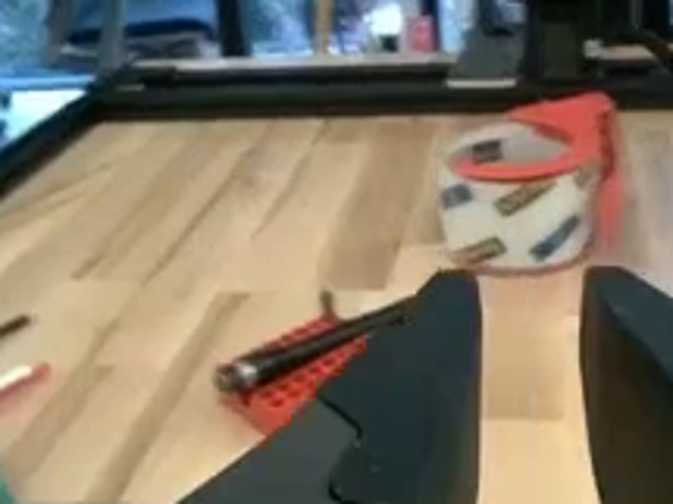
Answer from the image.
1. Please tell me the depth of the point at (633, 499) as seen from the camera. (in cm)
~8.5 cm
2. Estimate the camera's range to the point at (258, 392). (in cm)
~41.6 cm
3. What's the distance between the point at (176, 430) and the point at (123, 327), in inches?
~3.8 in
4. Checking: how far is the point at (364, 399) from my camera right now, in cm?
~7.5 cm
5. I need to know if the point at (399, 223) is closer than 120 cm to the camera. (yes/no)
yes
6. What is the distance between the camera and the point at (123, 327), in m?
~0.508 m
